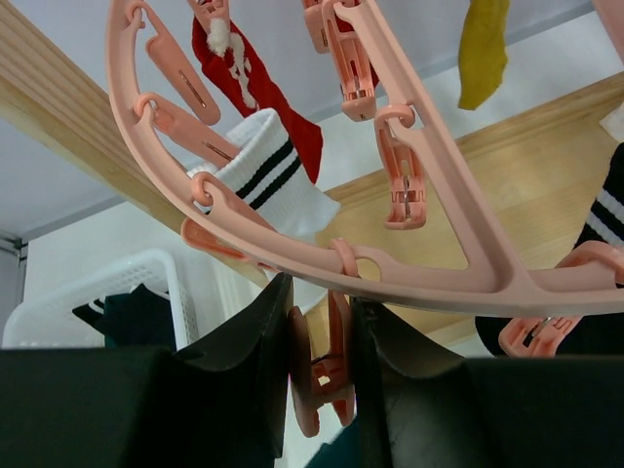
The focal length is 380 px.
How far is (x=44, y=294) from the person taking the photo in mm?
520

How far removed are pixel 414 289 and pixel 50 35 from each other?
54.2 centimetres

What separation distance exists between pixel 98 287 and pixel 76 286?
0.03 metres

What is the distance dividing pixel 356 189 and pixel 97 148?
0.38 m

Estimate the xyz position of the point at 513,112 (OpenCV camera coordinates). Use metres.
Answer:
(0.285, -0.177, 0.548)

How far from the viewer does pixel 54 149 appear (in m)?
0.17

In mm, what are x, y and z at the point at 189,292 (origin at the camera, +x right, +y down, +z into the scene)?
(-194, 88, 580)

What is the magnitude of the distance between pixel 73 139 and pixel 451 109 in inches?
21.21

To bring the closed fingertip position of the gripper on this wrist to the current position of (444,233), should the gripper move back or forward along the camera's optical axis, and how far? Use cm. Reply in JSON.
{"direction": "forward", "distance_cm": 35.4}

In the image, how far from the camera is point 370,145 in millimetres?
593

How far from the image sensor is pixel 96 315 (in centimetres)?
54.2

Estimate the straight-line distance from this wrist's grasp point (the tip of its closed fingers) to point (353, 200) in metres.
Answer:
0.40

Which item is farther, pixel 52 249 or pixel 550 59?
pixel 52 249

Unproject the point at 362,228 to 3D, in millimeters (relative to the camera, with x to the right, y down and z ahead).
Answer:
(64, -8, 538)

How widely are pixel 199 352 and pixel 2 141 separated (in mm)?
668

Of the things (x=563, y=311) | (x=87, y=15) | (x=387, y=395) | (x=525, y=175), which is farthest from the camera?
(x=525, y=175)

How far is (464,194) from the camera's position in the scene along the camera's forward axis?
104 millimetres

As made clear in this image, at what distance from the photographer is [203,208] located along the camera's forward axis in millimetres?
121

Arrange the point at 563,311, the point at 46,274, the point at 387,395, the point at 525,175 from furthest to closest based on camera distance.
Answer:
1. the point at 46,274
2. the point at 525,175
3. the point at 563,311
4. the point at 387,395

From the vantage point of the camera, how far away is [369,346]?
83 mm

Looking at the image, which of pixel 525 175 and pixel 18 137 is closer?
pixel 525 175

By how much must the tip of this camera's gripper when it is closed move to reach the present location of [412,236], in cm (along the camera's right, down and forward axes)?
(12.8, -1.7, 36.5)

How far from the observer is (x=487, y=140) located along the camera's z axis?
0.50m

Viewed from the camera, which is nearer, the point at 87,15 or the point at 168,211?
the point at 168,211

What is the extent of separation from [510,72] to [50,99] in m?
0.61

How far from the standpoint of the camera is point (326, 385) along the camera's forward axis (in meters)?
0.12

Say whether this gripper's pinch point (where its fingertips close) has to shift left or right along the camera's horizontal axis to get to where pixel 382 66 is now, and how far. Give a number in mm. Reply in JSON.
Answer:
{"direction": "right", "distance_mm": 20}
